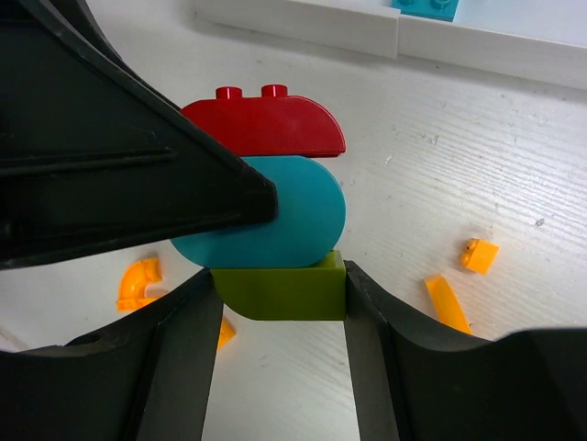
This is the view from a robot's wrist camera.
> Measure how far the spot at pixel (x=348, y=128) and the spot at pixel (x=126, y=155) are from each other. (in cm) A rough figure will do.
It comes to 14 centimeters.
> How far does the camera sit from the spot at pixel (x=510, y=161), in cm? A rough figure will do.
Roughly 19 centimeters from the viewpoint.
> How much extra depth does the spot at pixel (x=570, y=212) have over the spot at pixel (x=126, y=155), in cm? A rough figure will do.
By about 8 centimeters.
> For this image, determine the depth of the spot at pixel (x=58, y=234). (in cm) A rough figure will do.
10 centimeters or so.
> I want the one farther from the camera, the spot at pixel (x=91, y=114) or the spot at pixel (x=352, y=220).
I'd go with the spot at pixel (x=352, y=220).
